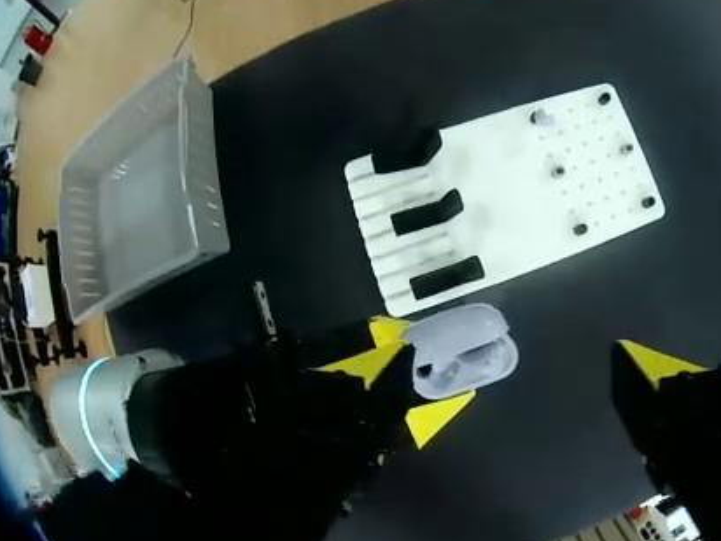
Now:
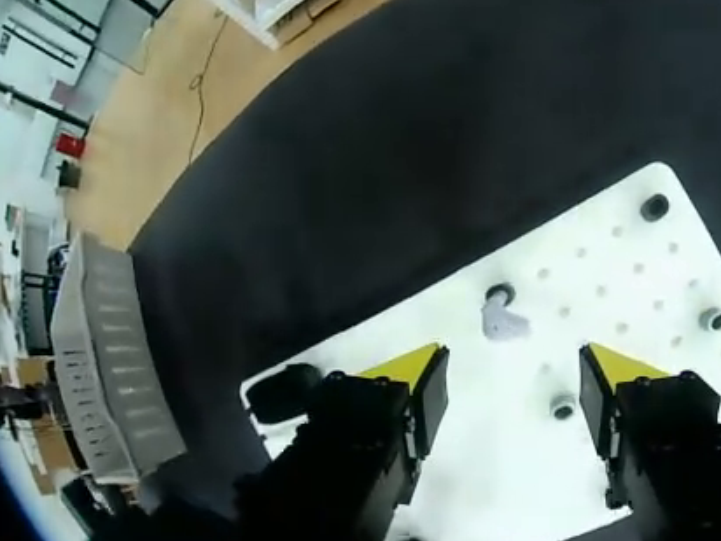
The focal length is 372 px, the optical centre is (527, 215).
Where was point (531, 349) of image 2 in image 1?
[544, 144]
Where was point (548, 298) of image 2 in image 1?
[553, 126]
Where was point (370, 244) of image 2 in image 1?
[466, 90]
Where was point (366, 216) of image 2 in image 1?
[466, 77]
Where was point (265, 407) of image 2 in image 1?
[388, 163]
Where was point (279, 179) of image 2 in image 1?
[405, 50]
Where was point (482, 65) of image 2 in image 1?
[534, 26]
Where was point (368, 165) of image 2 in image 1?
[469, 55]
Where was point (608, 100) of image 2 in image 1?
[589, 56]
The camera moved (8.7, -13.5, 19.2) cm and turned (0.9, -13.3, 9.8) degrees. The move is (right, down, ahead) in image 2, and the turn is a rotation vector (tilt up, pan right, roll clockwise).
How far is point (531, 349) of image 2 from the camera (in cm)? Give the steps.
Same point in image 1: (544, 144)
Lens distortion: small
With the camera's turn undone = (544, 144) rotated by (-0.9, 13.3, -9.8) degrees = (620, 138)
Shift in y = 138 - 349 = -211 px
Pixels from centre = 138 - 215 = -77 px
Depth = (focal length × move down - pixels from centre × move ahead) / shift = (372 × (-13.5) - (-77) × 19.2) / (-211) = (-5022 - (-1478.4)) / (-211) = -3543.6 / (-211) = 16.8 cm
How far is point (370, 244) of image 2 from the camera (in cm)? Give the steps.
Same point in image 1: (466, 90)
Lens distortion: too large to triangulate
Estimated depth ≈ 18.7 cm
